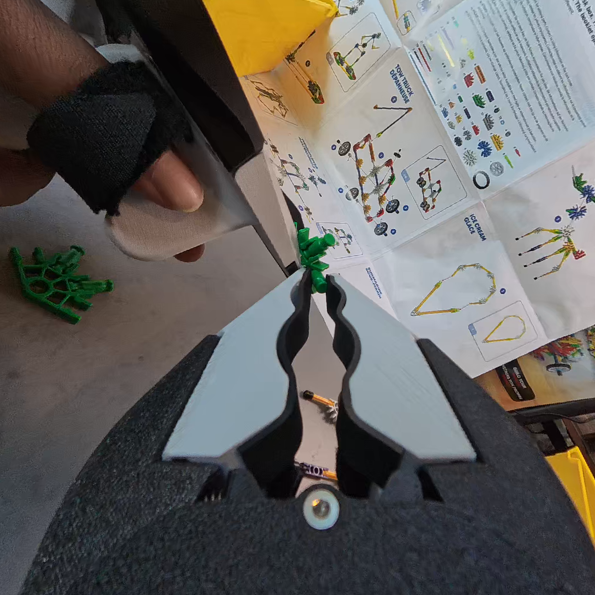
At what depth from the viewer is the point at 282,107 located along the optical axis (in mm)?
402

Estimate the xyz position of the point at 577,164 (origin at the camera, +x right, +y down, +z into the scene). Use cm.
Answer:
(29.0, -13.8, 31.0)

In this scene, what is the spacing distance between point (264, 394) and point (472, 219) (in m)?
0.36

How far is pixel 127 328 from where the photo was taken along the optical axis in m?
0.16

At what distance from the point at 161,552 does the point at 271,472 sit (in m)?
0.03

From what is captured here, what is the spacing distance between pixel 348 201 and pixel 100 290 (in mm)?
322

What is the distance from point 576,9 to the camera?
0.31 metres

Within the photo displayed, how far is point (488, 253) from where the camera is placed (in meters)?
0.35

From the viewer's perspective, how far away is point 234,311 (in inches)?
8.34

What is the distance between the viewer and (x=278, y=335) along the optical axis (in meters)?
0.10

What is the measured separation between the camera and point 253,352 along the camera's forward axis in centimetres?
9.0

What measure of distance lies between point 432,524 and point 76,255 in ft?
0.56

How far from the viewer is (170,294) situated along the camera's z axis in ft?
0.61

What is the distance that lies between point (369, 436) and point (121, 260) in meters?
0.16

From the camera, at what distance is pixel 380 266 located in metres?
0.40

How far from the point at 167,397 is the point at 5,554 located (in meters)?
0.09

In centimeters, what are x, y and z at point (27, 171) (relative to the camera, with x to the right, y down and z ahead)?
(-8.5, -4.0, 10.8)

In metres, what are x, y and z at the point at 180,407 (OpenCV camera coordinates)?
(-0.027, 0.026, 0.075)
